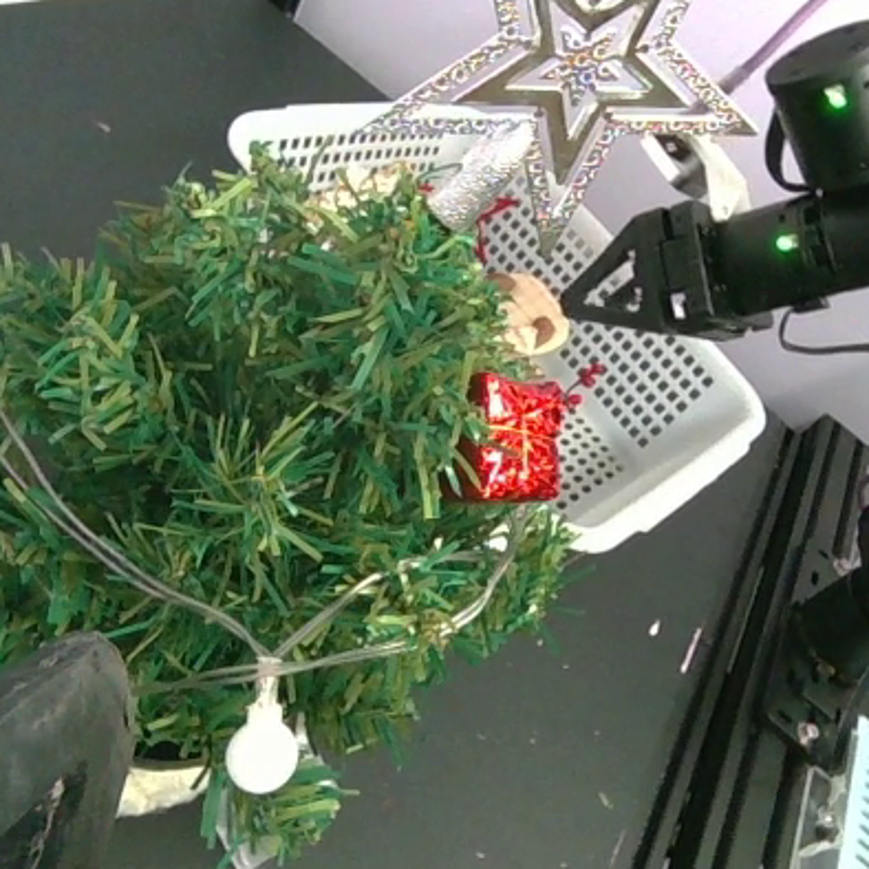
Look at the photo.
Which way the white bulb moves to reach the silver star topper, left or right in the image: right.
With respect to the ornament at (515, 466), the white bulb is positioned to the left in the frame.
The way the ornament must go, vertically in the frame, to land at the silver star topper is up.
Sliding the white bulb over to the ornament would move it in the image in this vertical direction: up.
